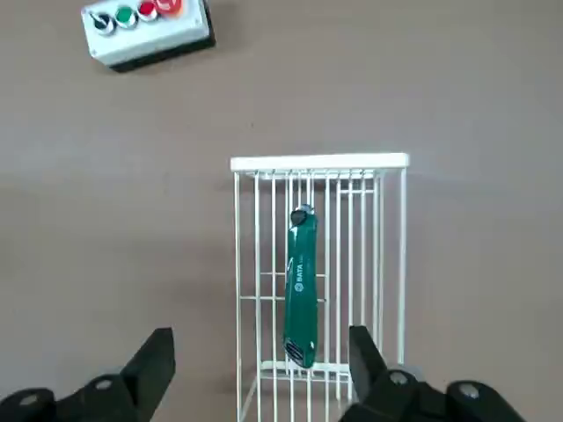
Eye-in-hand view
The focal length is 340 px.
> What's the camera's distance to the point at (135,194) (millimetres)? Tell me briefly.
Its depth is about 546 mm.
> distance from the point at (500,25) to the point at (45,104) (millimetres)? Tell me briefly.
They're about 710 mm apart.
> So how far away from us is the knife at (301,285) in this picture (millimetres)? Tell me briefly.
Its depth is about 355 mm.
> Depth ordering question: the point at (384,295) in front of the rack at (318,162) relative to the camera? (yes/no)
No.
